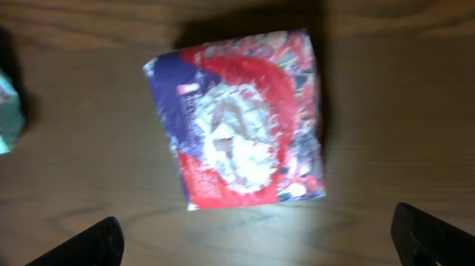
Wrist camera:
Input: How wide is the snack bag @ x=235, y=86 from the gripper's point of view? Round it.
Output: around 11 cm
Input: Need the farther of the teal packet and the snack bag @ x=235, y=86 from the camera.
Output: the teal packet
